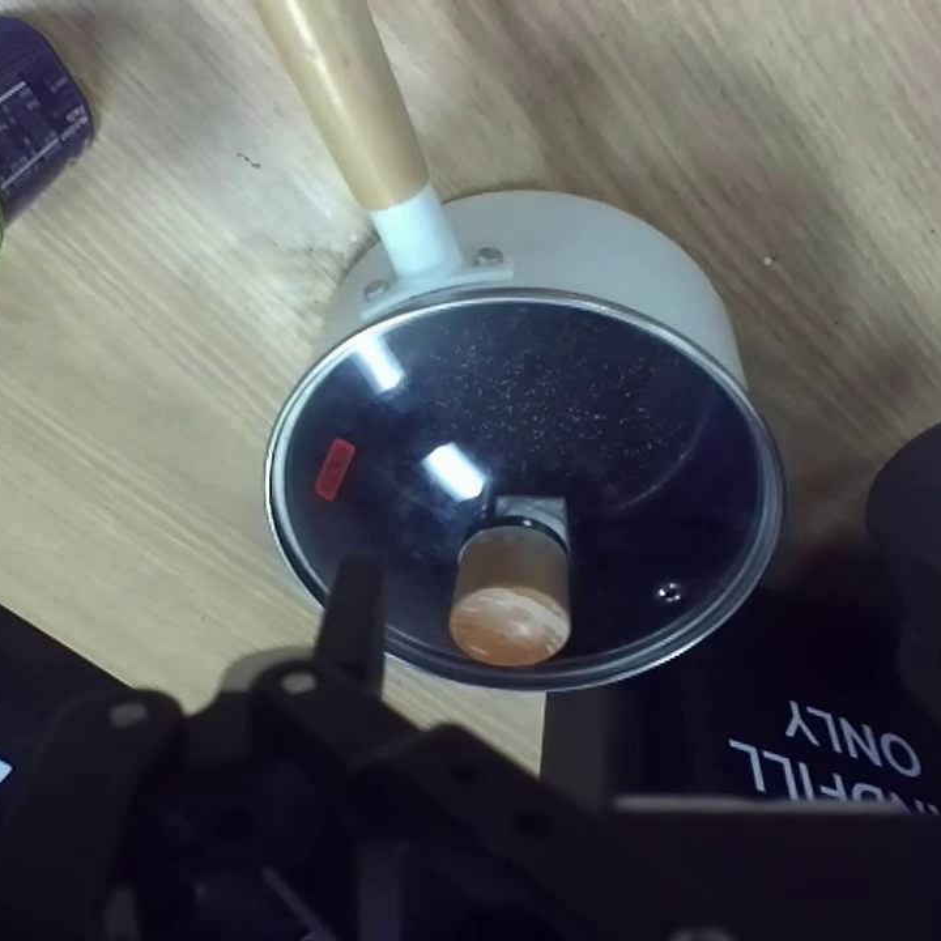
**Which is bigger in real life, the lid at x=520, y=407 or the wooden knob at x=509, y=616?**
the lid

**From what you can see on screen, is the lid up or down from the wooden knob?**
up

